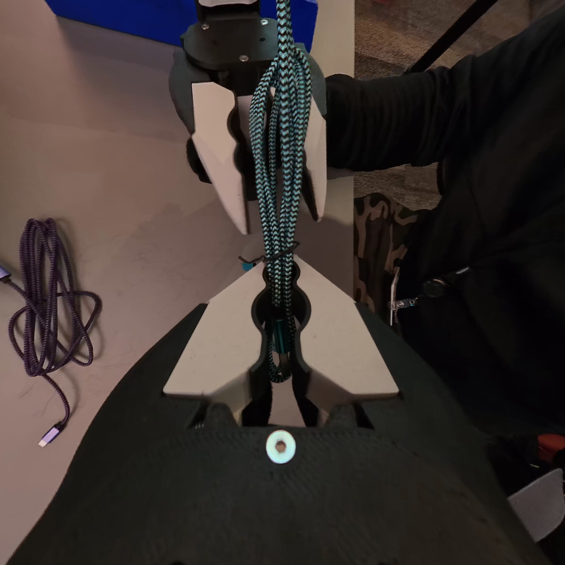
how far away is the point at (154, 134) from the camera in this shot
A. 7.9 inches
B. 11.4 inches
B.
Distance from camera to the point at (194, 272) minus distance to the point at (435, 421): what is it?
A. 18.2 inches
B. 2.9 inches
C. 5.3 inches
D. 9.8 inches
D.
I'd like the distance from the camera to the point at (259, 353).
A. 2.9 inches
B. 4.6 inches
A.
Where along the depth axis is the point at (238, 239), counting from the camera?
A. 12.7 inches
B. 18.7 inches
A.
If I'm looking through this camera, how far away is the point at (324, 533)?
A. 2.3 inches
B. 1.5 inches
B.
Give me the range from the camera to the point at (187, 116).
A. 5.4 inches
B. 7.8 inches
A.
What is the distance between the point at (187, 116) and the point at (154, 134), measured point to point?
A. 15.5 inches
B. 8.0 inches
B.
